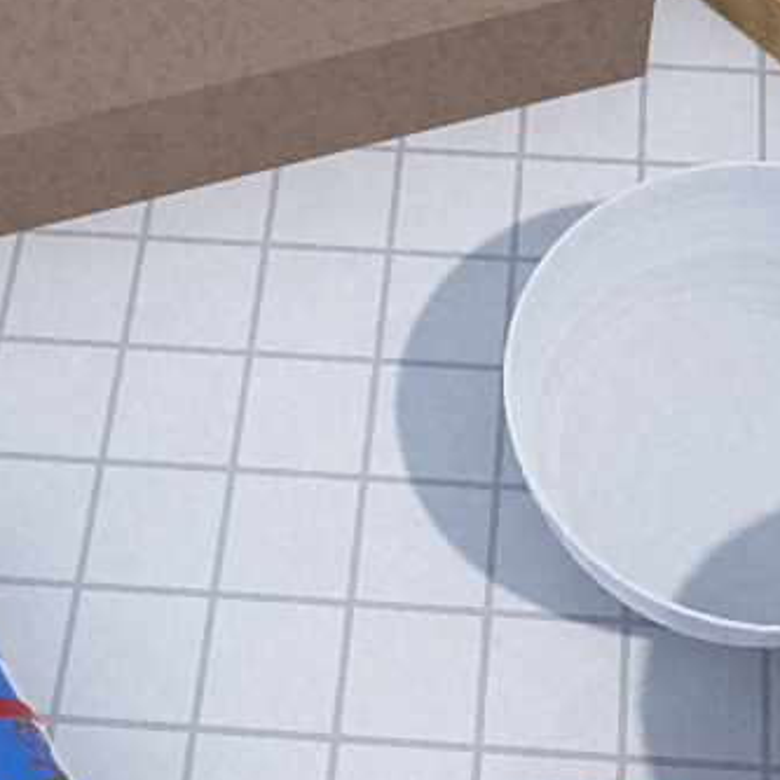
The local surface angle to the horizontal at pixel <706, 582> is 0 deg.
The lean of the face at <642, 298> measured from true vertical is 20 deg.
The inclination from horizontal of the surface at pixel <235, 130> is 90 deg.
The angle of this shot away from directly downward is 27 deg.
